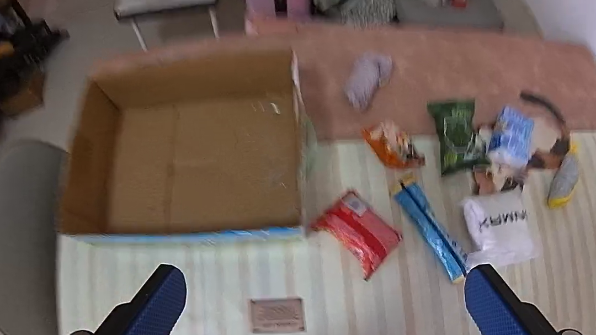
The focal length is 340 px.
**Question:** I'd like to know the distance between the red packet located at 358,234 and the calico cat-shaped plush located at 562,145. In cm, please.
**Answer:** About 45.4 cm.

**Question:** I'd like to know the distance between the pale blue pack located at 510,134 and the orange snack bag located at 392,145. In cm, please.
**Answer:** About 21.9 cm.

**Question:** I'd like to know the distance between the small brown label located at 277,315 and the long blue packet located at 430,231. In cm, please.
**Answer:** About 24.4 cm.

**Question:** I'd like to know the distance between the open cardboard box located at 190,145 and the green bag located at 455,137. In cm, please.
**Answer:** About 41.3 cm.

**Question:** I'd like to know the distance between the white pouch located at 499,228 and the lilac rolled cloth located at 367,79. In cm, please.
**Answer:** About 30.3 cm.

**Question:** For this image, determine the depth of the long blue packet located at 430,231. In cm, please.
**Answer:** About 46.1 cm.

